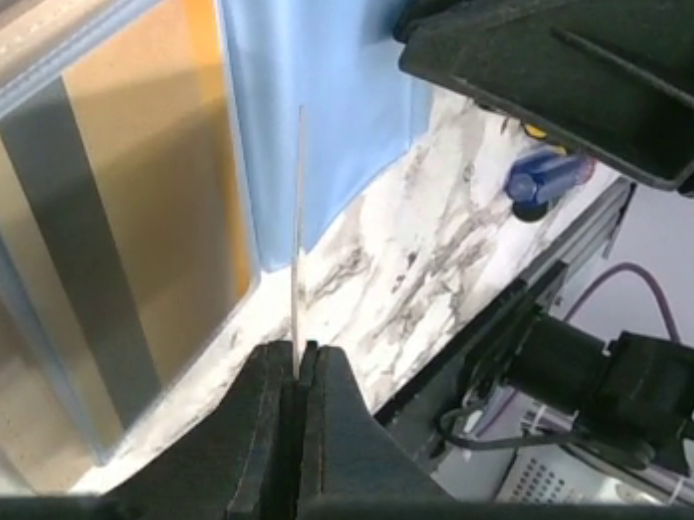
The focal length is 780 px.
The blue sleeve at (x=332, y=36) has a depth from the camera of 17.4 cm.
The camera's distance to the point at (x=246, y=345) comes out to 22.8 cm.
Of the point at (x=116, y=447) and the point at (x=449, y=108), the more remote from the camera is the point at (x=449, y=108).
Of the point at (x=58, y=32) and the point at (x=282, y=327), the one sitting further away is the point at (x=282, y=327).
